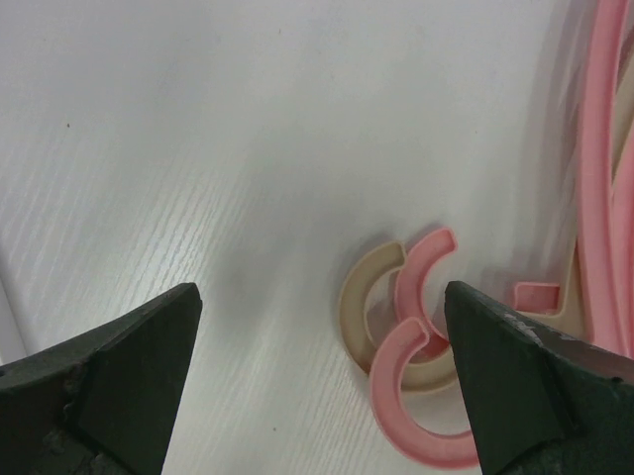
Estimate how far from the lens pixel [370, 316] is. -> It's about 228 millimeters away.
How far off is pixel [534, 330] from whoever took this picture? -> Around 98 millimeters.
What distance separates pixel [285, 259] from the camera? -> Approximately 224 millimeters.
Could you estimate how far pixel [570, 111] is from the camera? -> Around 244 millimeters.
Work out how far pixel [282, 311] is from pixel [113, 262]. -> Approximately 88 millimeters.
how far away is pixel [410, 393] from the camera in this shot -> 227 millimeters, roughly.
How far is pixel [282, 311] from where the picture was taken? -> The camera is 224 millimeters from pixel [282, 311].
